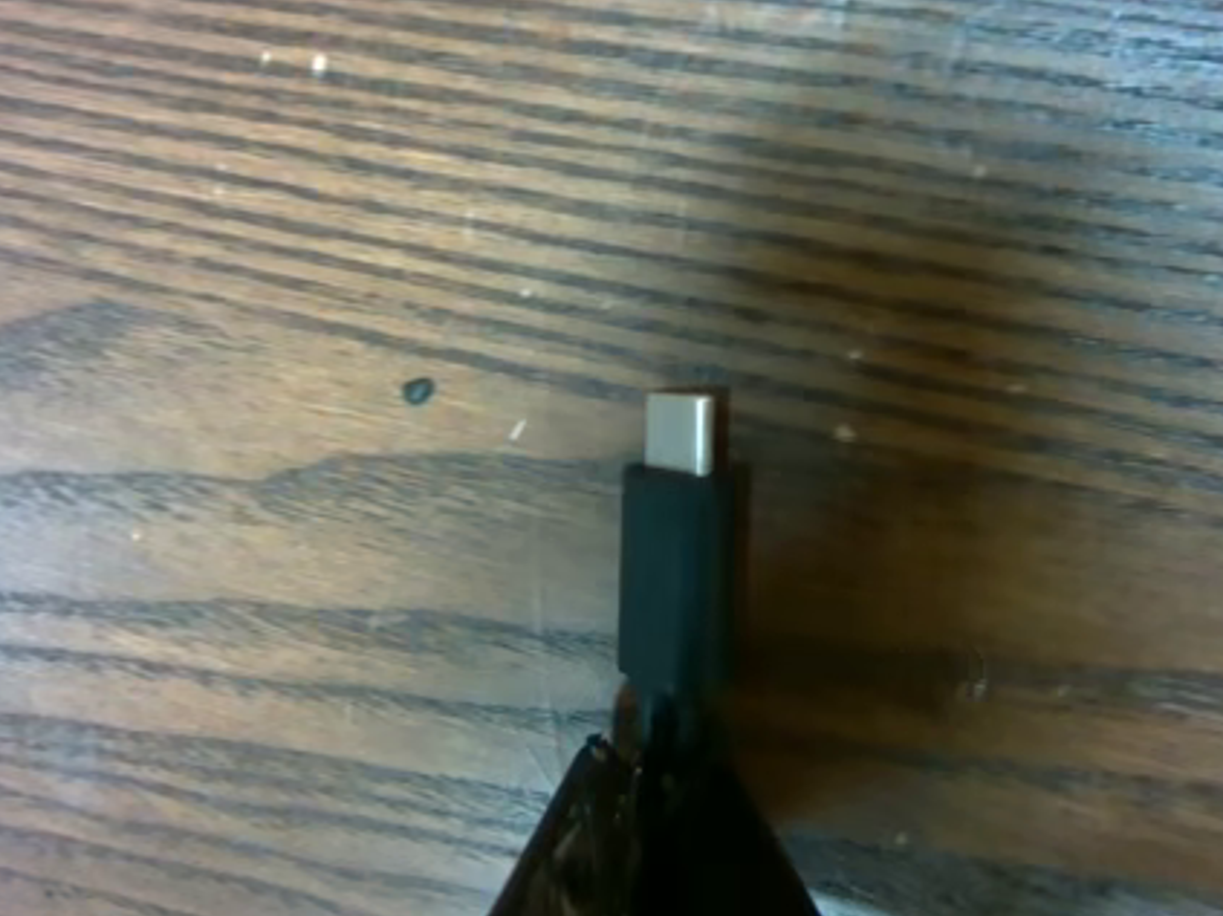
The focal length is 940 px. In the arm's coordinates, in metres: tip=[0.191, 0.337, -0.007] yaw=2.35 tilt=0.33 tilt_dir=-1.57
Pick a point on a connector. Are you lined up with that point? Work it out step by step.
Connector: pixel (680, 530)
Where the gripper would land: (684, 786)
Offset right in the picture ≈ 0.003 m
Offset up in the picture ≈ 0.031 m
Picture right, in the arm's axes = (cos(yaw), sin(yaw)) = (cos(2.35), sin(2.35)) = (-0.703, 0.711)
Picture up, in the arm's axes = (-sin(yaw), cos(yaw)) = (-0.711, -0.703)
Move = offset right × picture right + offset up × picture up = 0.003 × (-0.703, 0.711) + 0.031 × (-0.711, -0.703) = (-0.024, -0.020) m
Target = tip + move = (0.191, 0.337) + (-0.024, -0.020) = (0.167, 0.317) m
Distance to move = √((-0.024)² + (-0.020)²) = 0.031 m
Lined up (within 0.02 m)? 0.031 ≥ 0.02, so no
